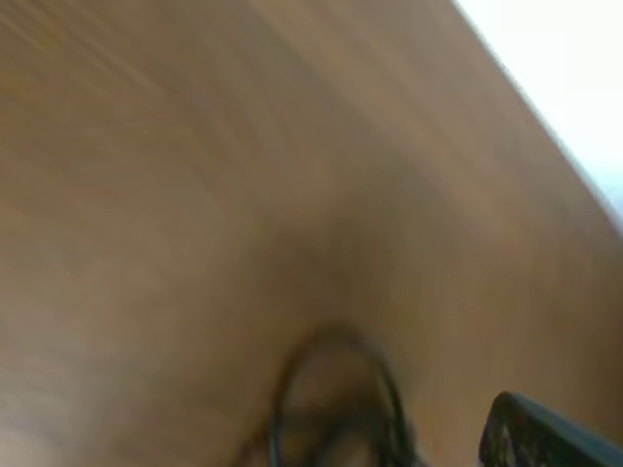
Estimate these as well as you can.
Input: What's the camera's distance to pixel [336, 321]?
Output: 47.0 centimeters.
Input: ok so pixel [387, 333] and pixel [299, 124], which one is further away from the camera in this shot
Output: Pixel [387, 333].
Input: Looking at this photo, what's the depth of pixel [305, 182]?
Output: 43.5 centimeters.
Input: Going by depth from the camera, is pixel [381, 444] the nearer one relative to pixel [245, 233]? True or false?
Output: False.
Input: What distance is pixel [6, 266] from the camera at?
Output: 28.4 centimeters.
Input: Taking depth into account, what's the distance between pixel [6, 266] and pixel [299, 124]?
Output: 21.7 centimeters.
